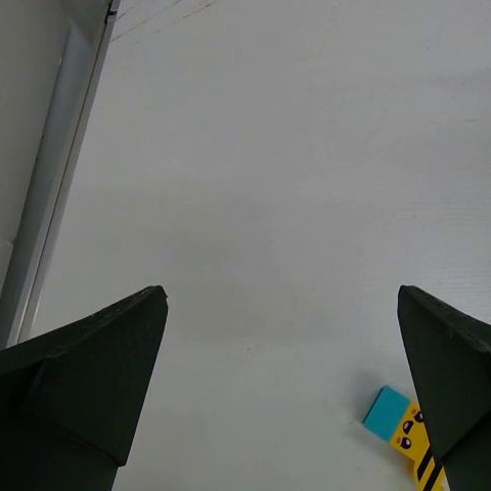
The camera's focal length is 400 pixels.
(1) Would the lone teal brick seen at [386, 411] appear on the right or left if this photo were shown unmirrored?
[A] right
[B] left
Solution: A
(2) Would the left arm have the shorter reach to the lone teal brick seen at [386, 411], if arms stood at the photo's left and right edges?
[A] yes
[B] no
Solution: B
